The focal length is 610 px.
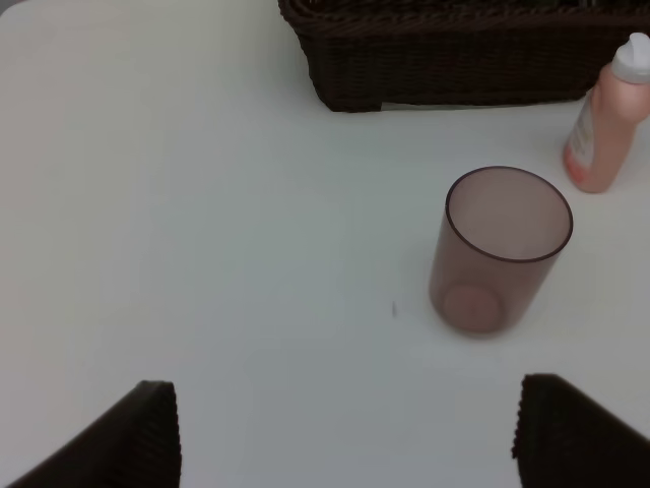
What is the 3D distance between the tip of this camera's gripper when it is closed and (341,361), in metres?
0.273

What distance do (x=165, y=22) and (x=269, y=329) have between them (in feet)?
1.161

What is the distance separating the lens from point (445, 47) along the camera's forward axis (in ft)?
1.538

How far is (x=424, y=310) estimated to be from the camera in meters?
0.416

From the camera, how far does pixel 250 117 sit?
0.525 meters

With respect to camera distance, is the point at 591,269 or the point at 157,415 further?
the point at 591,269

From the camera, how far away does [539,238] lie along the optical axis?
35.9 centimetres

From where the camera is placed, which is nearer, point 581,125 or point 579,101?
point 581,125

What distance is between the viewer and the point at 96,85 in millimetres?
545

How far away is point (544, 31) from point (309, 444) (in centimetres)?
33.9

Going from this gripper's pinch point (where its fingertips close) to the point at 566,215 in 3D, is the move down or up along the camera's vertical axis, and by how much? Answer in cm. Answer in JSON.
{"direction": "up", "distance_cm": 4.9}

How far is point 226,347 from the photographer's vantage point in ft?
1.307

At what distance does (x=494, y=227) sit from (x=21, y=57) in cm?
45.4

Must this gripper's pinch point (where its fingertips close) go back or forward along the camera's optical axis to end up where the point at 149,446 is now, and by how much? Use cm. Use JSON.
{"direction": "back", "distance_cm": 1.9}

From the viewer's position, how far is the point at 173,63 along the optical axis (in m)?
0.564

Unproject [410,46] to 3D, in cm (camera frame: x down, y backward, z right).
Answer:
(-15.2, -46.5, 6.0)

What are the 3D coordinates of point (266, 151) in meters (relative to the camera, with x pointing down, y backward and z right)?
(-0.079, -0.501, -0.052)

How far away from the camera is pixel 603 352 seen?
15.70 inches

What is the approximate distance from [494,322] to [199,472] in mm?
195

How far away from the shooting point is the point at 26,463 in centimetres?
35.4

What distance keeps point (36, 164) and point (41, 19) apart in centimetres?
19.6

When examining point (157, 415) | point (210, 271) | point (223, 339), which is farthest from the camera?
point (210, 271)

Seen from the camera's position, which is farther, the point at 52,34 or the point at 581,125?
the point at 52,34

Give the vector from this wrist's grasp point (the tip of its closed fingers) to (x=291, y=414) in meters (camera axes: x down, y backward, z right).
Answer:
(0.070, -0.249, -0.027)

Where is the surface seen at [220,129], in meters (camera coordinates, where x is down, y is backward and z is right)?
(-0.099, -0.515, -0.092)

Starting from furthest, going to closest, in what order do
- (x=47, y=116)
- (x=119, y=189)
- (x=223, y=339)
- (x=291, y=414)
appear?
(x=47, y=116) → (x=119, y=189) → (x=223, y=339) → (x=291, y=414)

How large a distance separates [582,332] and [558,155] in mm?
164
